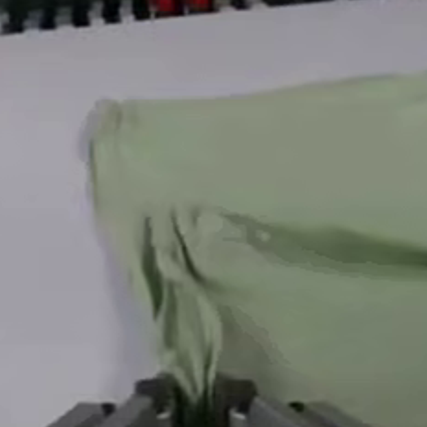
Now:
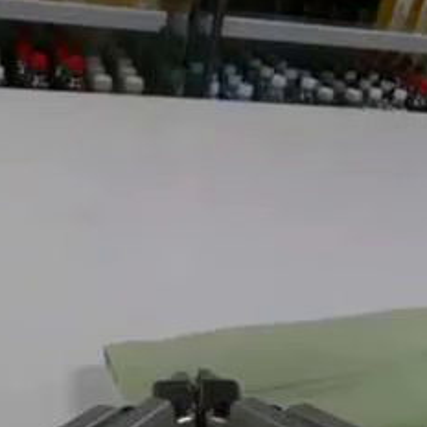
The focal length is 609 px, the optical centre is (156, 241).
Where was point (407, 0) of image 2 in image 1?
out of view
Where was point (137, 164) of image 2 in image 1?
[177, 73]
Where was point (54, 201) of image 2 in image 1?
[99, 108]
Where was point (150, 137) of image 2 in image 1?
[197, 49]
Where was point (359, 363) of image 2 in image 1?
[306, 201]
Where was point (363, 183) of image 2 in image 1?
[393, 62]
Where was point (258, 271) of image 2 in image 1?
[250, 142]
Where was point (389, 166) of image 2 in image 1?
out of view
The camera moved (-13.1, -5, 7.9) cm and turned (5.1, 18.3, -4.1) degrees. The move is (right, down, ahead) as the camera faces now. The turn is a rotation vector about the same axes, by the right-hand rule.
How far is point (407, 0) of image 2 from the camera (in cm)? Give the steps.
Match in image 1: out of view, so can't triangulate
Depth ≈ 139.7 cm
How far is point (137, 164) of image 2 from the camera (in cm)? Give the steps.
Match in image 1: (177, 73)
Lens distortion: small
With the camera's turn undone = (177, 73) rotated by (-5.1, -18.3, 4.1) degrees = (-10, 120)
Shift in x = -10 − 137 = -147 px
Pixels from centre = -10 − 156 = -166 px
Depth = (focal length × move right − pixels from centre × move ahead) / shift = (609 × (-13.1) − (-166) × 7.9) / (-147) = (-7977.9 − (-1311.4)) / (-147) = -6666.5 / (-147) = 45.4 cm
